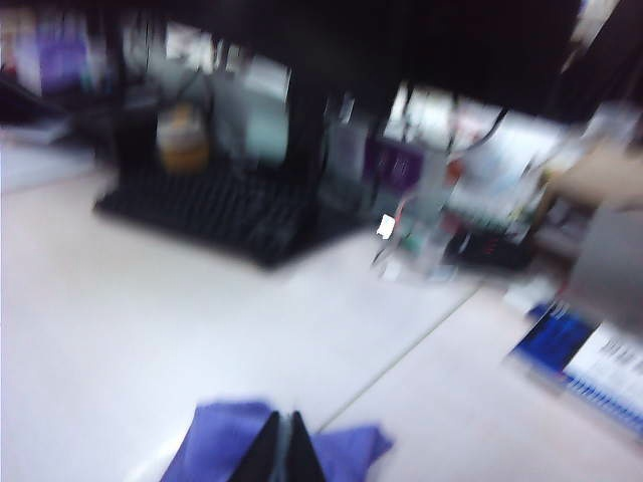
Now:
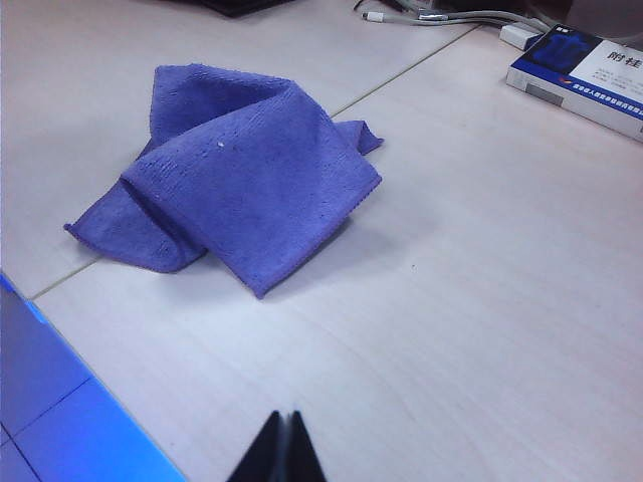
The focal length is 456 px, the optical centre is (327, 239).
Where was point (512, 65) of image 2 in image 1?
[511, 353]
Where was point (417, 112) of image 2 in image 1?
[426, 401]
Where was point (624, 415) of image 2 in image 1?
out of view
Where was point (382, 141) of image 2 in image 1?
[392, 444]
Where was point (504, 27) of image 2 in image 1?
[506, 296]
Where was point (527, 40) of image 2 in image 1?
[528, 314]
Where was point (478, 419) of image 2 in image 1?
out of view
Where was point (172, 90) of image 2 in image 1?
[208, 439]
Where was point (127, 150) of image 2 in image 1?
[162, 448]
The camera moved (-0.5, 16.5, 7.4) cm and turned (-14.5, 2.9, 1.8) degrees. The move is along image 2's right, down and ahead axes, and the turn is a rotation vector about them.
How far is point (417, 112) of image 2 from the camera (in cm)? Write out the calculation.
In image 1: (426, 401)
Lens distortion: small
Corrected for the turn = (426, 401) rotated by (14.5, -2.9, -1.8) degrees = (400, 276)
Disparity in y = 276 - 112 = 164 px
Pixels from centre = 276 - 239 = 37 px
Depth = (focal length × move down - pixels from centre × move ahead) / disparity = (456 × 16.5 - 37 × 7.4) / 164 = (7524 - 273.8) / 164 = 7250.2 / 164 = 44.2 cm
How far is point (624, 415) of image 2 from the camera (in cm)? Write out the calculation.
In image 1: out of view, so can't triangulate
Depth ≈ 24.9 cm
